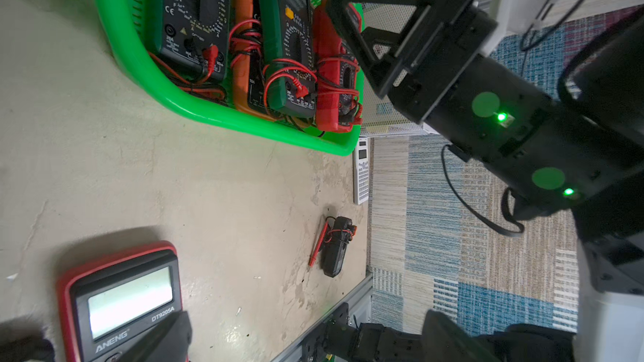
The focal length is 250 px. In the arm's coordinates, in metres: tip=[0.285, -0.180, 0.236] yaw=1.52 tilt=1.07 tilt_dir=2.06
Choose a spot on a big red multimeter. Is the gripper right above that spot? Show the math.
Big red multimeter: at (118, 294)
Spot straight below the gripper: (97, 247)
Error right in the picture ≈ 0.004 m
Error up in the picture ≈ -0.033 m
Picture right, in the arm's axes = (cos(yaw), sin(yaw)) = (cos(1.52), sin(1.52)) = (0.051, 0.999)
Picture up, in the arm's axes = (-sin(yaw), cos(yaw)) = (-0.999, 0.051)
Move = error right × picture right + error up × picture up = 0.004 × (0.051, 0.999) + (-0.033) × (-0.999, 0.051) = (0.033, 0.002) m
Goal = tip + move = (0.285, -0.180) + (0.033, 0.002) = (0.318, -0.178) m
Length of the move = √(0.033² + 0.002²) = 0.033 m
Lined up (within 0.02 m)? 0.033 ≥ 0.02, so no
